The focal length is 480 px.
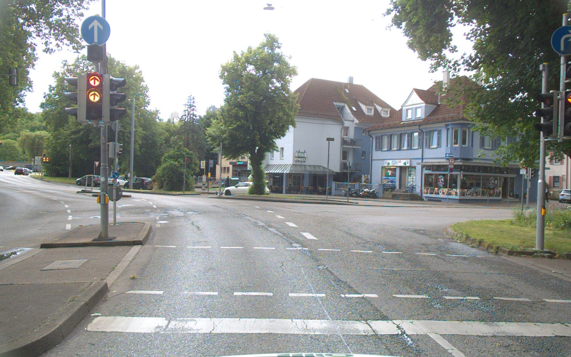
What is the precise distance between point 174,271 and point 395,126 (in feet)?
150

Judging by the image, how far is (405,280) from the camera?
24.4ft

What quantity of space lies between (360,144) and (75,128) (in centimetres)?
4242

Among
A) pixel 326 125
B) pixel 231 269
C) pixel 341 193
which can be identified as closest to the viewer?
pixel 231 269

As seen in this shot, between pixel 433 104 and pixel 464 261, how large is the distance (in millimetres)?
41461

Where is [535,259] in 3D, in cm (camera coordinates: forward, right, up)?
(994, 507, -165)

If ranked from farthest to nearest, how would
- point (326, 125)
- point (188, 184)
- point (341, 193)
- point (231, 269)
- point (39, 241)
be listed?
point (326, 125)
point (341, 193)
point (188, 184)
point (39, 241)
point (231, 269)

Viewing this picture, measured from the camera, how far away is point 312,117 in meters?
57.1

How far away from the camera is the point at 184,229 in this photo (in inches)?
538

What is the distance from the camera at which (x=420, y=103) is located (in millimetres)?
48578

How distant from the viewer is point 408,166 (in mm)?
49822

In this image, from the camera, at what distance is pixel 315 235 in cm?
1283

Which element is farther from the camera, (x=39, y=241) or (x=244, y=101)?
(x=244, y=101)

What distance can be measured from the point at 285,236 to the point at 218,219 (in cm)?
509

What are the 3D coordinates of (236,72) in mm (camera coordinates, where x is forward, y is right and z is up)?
(36164, -4051, 7372)

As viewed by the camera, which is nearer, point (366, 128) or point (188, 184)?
point (188, 184)

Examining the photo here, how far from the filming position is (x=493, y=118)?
48.7 feet

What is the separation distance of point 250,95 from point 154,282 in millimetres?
27277

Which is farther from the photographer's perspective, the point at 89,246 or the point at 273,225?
the point at 273,225

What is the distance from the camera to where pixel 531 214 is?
2021 centimetres

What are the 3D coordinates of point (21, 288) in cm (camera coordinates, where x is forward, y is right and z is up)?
(580, -325, -130)

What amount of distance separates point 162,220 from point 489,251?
10.5 m

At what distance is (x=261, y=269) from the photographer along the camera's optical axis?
26.3 ft
